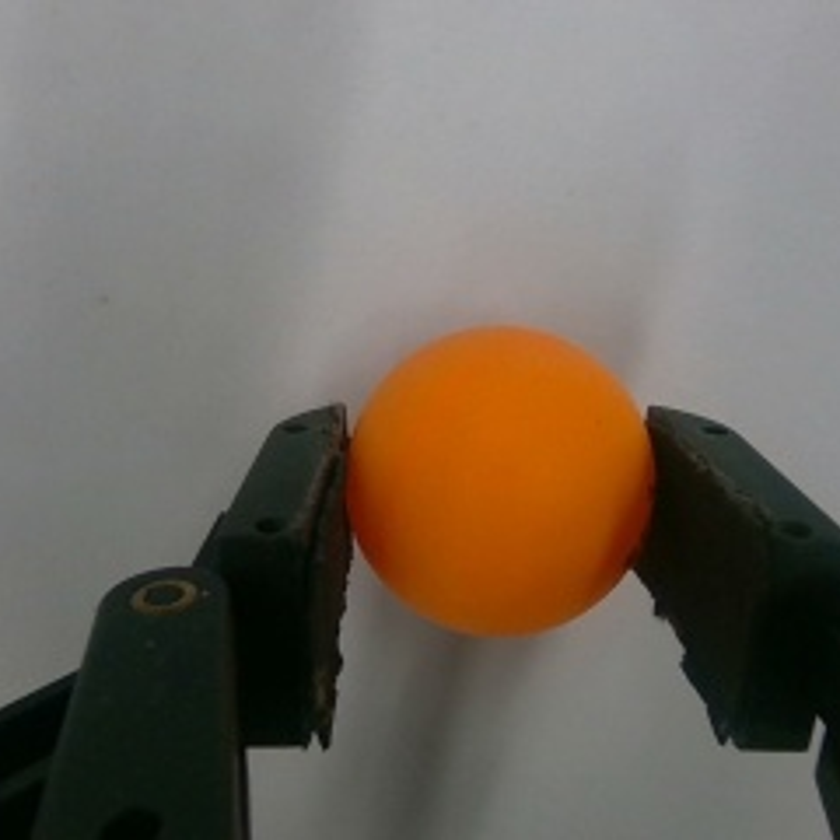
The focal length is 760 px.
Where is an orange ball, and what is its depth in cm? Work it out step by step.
Position in the image: (498, 453)
Opposite edges: (392, 373), (610, 591)
Apparent size = √((610 - 392)² + (591 - 373)²) = 308 px
Actual size ≈ 3.4 cm
Depth = focal length · actual size / apparent size = 760 · 3.4 / 308 = 8.4 cm
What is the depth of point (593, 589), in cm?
8.2
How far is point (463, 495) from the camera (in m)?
0.076
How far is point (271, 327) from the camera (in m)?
0.122
